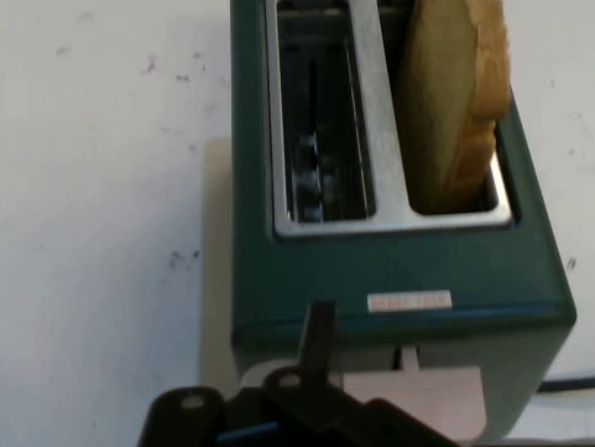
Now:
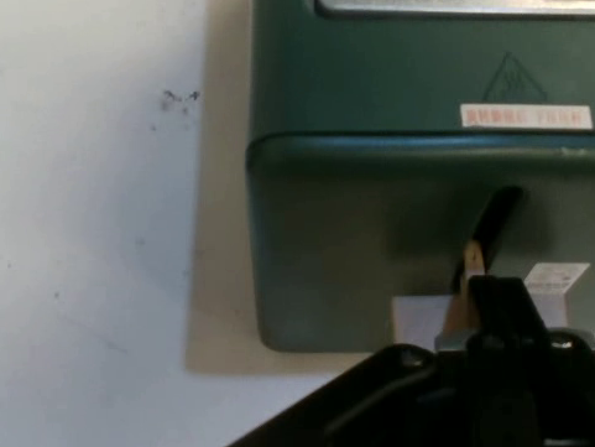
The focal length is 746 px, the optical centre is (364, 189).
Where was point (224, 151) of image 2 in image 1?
[220, 299]
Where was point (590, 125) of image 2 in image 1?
[450, 303]
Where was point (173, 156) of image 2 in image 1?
[181, 306]
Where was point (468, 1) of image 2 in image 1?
[373, 222]
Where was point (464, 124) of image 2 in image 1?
[370, 309]
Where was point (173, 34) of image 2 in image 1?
[177, 205]
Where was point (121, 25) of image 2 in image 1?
[136, 201]
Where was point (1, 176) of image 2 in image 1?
[48, 332]
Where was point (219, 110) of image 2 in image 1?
[215, 265]
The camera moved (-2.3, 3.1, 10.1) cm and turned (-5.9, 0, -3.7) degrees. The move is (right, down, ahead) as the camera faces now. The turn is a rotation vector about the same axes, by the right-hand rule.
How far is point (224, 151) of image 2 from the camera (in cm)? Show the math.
Same point in image 1: (220, 299)
Lens distortion: small
Without the rotation = (220, 299) rotated by (5.9, 0, 3.7) degrees = (217, 212)
Disparity in y = 212 - 151 = 61 px
Pixels from centre = 212 - 189 = 23 px
Depth = (focal length * move down - pixels from centre * move ahead) / disparity = (746 * 3.1 - 23 * 10.1) / 61 = (2312.6 - 232.3) / 61 = 2080.3 / 61 = 34.1 cm
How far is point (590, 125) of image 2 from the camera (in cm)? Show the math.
Same point in image 1: (450, 303)
Lens distortion: small
Without the rotation = (450, 303) rotated by (5.9, 0, 3.7) degrees = (444, 231)
Disparity in x = 444 - 590 = -146 px
Pixels from centre = 444 - 364 = 80 px
Depth = (focal length * move right - pixels from centre * move ahead) / disparity = (746 * (-2.3) - 80 * 10.1) / (-146) = (-1715.8 - 808) / (-146) = -2523.8 / (-146) = 17.3 cm
